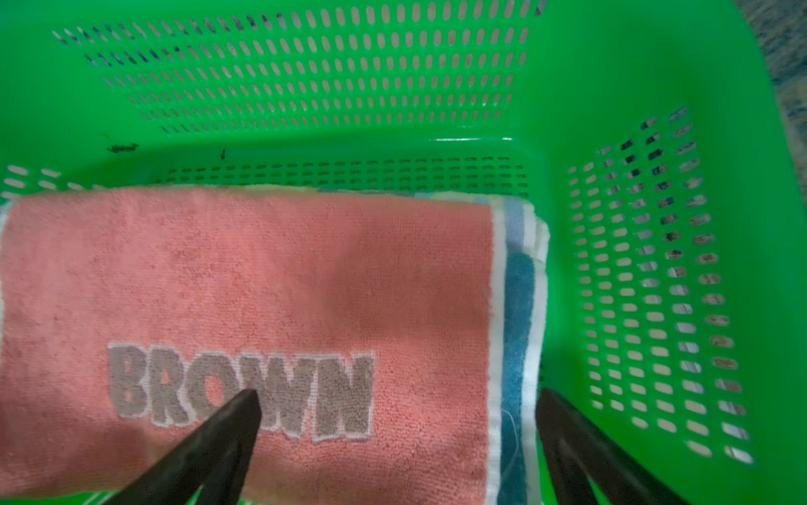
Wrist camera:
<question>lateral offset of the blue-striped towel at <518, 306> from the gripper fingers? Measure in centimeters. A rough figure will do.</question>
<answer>6 cm to the right</answer>
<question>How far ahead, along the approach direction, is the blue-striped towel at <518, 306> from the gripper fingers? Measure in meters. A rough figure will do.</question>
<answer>Around 0.04 m</answer>
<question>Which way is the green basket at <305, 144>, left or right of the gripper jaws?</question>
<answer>Left</answer>
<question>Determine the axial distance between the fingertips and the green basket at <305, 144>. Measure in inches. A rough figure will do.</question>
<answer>Around 6 in</answer>
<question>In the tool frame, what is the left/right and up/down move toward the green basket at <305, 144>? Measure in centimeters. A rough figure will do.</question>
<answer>7 cm to the left; 6 cm up</answer>
